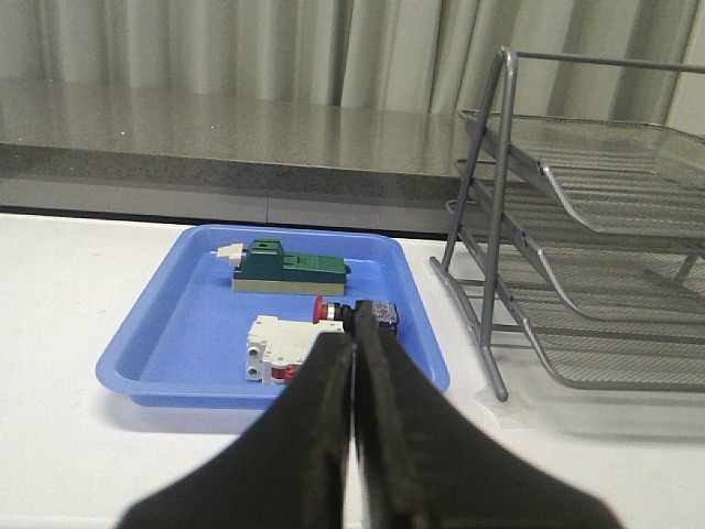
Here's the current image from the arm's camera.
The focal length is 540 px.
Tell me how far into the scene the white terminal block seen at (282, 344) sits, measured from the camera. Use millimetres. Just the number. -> 422
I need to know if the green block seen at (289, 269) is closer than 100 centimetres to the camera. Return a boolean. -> True
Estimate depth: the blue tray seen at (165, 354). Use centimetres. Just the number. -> 45.6
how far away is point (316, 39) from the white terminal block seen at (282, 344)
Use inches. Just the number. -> 38.2
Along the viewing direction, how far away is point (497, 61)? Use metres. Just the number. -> 0.481
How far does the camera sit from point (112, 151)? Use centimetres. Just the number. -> 70.4
